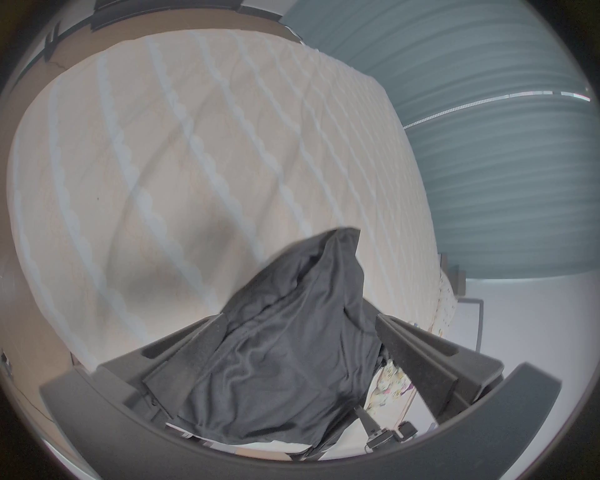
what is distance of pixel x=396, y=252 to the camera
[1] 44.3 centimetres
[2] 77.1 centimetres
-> 1
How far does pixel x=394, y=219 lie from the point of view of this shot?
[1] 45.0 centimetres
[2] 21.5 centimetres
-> 1
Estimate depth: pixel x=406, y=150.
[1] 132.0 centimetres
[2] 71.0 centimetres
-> 2
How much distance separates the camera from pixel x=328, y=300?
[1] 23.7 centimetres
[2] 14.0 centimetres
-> 1
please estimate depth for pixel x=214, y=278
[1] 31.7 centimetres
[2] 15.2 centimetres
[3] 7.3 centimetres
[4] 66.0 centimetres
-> 2
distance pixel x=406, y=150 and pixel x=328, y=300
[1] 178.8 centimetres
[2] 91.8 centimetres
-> 2
